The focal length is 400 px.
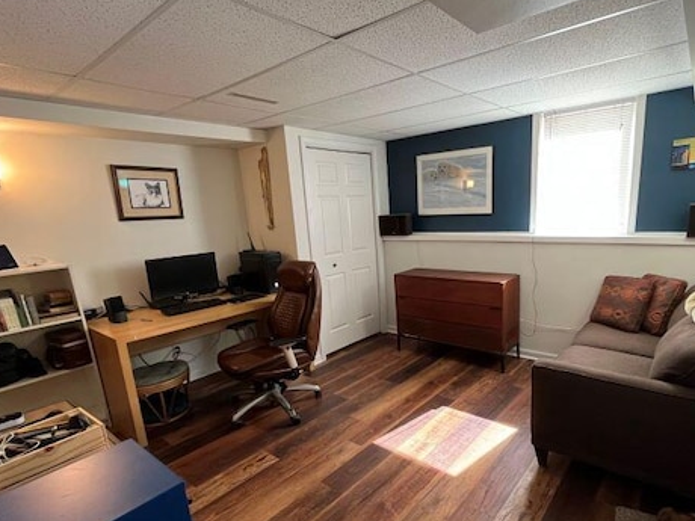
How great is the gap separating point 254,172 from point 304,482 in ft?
8.97

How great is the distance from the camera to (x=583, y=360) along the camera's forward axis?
218 cm

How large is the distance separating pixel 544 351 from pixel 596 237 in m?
1.11

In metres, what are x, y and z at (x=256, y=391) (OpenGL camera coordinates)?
(-0.71, -1.08, -3.26)

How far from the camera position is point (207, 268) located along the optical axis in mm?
3613

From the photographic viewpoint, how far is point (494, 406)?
2.68 meters

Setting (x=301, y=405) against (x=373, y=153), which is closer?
(x=301, y=405)

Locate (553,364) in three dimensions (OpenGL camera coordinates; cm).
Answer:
(107, -54, -188)

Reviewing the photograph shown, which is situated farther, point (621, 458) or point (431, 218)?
point (431, 218)

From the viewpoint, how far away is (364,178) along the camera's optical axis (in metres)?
4.35

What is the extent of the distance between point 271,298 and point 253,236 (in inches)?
34.3

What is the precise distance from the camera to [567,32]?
171 centimetres

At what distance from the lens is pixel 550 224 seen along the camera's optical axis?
338cm

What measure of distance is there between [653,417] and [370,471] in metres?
1.47

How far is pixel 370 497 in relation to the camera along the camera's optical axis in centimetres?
196

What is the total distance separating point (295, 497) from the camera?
2.04 metres

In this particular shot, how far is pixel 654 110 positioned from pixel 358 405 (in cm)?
311

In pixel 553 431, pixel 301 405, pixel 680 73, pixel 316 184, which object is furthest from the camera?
pixel 316 184

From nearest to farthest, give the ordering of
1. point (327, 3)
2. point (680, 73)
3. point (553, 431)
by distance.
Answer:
point (327, 3) → point (553, 431) → point (680, 73)

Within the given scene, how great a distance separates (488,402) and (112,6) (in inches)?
114

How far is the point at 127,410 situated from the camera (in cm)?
272

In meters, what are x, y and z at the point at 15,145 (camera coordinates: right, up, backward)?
(-2.11, 0.72, -2.99)

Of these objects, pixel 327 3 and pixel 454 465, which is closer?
pixel 327 3
